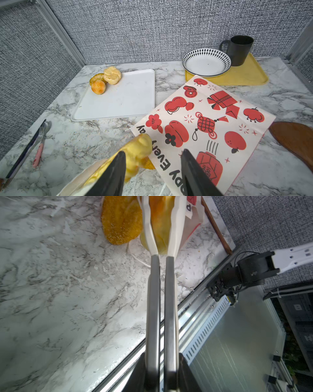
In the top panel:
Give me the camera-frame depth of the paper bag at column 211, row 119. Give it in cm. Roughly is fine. Approximately 26 cm
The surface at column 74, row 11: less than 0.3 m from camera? No
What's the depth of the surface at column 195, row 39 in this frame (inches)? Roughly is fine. Approximately 23 in
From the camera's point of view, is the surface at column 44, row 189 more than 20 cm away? Yes
